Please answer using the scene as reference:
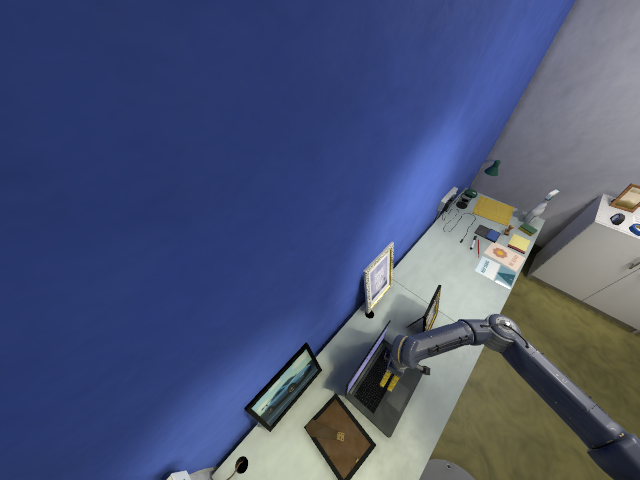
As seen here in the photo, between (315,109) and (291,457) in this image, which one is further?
(291,457)

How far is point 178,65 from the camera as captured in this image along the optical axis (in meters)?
0.237

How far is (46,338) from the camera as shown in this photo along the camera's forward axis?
278 mm

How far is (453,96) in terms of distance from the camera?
0.830 m

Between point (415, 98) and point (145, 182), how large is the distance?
0.653 metres

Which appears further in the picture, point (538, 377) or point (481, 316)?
point (481, 316)

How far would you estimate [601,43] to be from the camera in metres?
1.554

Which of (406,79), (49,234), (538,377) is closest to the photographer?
(49,234)

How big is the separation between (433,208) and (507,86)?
773mm

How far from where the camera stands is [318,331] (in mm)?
1128

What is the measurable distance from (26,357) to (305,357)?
3.096 ft

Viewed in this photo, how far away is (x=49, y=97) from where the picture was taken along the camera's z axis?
0.189 meters

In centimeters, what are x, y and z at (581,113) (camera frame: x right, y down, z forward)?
(193.2, -93.5, 178.3)

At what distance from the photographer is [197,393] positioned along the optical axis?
59.9 centimetres

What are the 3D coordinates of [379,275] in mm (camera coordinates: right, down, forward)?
(322, 192, 1306)

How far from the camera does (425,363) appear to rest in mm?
1210

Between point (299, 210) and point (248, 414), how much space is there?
3.139 ft

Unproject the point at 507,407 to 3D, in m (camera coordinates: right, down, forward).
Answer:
(1.320, 1.179, 1.699)

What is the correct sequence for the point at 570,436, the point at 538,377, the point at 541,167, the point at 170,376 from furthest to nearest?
the point at 541,167, the point at 570,436, the point at 538,377, the point at 170,376

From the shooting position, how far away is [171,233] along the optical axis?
1.063ft

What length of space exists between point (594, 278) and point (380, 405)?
217.1cm

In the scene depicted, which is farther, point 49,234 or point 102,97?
point 49,234

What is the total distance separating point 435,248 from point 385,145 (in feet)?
4.081
